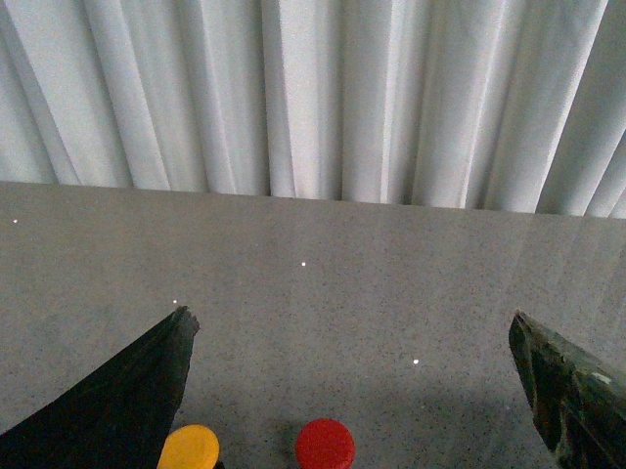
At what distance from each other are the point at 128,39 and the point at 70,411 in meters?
0.657

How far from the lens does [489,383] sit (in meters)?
0.371

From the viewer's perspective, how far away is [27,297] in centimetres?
48.8

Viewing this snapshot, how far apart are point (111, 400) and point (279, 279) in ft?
1.468

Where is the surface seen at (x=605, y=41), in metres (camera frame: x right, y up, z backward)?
(0.399, 0.270, -0.527)

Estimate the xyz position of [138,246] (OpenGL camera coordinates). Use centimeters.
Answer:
(-26.5, -1.0, -59.1)

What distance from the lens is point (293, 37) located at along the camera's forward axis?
1.802 feet

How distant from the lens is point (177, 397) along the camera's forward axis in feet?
0.300

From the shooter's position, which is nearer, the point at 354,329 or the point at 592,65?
the point at 354,329

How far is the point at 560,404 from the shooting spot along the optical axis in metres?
0.080

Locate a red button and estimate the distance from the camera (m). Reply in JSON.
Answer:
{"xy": [324, 445], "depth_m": 0.244}

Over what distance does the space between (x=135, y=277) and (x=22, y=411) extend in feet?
0.664

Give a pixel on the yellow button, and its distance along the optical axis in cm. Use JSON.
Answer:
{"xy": [189, 447], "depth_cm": 24.4}

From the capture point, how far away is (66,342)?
16.62 inches

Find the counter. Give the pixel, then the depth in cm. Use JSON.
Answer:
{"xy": [391, 274], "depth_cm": 52.7}

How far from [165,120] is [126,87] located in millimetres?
75

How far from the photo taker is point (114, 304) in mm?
475

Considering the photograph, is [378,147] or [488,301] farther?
[378,147]

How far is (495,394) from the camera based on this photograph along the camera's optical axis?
0.360 metres

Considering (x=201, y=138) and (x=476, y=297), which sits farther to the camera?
(x=201, y=138)
